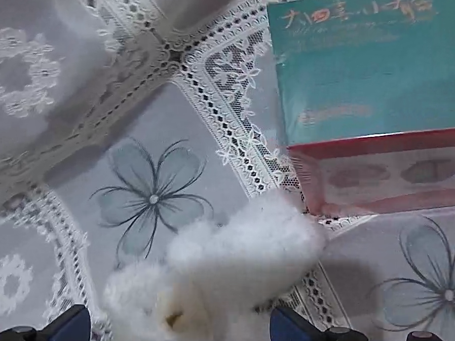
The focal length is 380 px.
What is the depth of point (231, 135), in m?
0.22
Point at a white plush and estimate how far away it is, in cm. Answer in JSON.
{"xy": [182, 309], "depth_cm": 15.3}
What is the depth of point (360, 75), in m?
0.10
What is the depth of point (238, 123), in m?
0.21
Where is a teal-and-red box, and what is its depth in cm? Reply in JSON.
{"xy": [416, 97], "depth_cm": 9.3}
